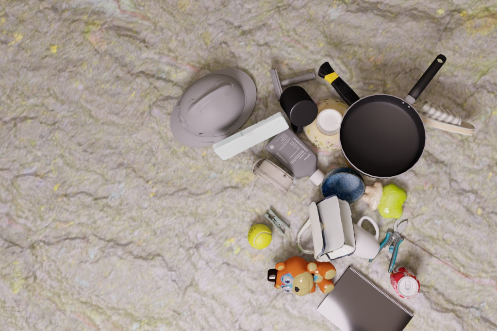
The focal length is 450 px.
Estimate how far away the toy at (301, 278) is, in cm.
115.4
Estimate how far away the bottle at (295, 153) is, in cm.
119.5
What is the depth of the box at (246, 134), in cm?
117.1
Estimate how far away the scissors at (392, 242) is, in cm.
117.5
